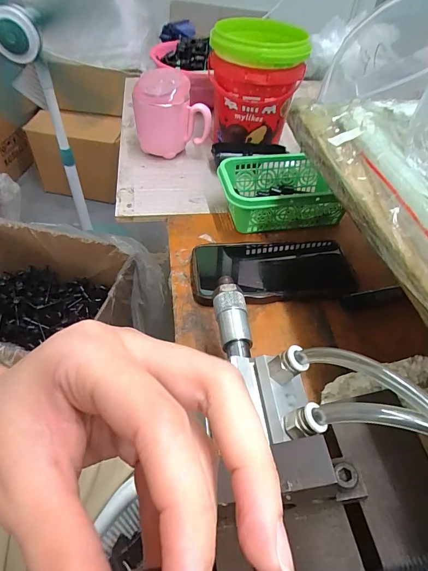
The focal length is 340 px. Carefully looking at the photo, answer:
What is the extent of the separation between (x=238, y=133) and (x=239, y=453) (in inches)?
19.37

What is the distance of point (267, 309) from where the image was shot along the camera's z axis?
0.338m

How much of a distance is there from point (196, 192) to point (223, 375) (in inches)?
15.39

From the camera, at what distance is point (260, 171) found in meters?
0.439

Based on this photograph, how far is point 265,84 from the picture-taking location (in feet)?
1.490

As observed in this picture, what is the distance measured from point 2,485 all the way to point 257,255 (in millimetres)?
364

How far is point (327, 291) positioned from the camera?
0.343 metres

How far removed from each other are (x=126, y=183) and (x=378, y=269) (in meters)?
0.341

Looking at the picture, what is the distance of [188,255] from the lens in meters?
0.383

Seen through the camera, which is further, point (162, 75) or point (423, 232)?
point (162, 75)

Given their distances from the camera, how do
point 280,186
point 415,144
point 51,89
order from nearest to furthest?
1. point 415,144
2. point 280,186
3. point 51,89

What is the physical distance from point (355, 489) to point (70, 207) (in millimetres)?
1747

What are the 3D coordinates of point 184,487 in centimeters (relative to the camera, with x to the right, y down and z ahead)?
(-0.7, 4.9, 8.4)

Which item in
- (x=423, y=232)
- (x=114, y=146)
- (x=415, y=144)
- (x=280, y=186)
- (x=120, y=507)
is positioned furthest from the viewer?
(x=114, y=146)

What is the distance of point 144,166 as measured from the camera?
1.665 ft

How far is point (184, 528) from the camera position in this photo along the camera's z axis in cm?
7.9

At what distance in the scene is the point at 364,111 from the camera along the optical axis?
292 millimetres

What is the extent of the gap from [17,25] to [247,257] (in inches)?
31.95

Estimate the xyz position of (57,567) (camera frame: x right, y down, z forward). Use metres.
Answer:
(-0.039, 0.069, 0.085)

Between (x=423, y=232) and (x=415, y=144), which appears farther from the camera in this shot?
(x=415, y=144)

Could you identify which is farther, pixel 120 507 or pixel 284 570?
pixel 120 507

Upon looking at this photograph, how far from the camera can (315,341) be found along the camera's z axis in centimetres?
31.8

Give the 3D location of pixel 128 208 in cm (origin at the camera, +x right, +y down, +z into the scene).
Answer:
(-10.9, -9.9, 44.1)
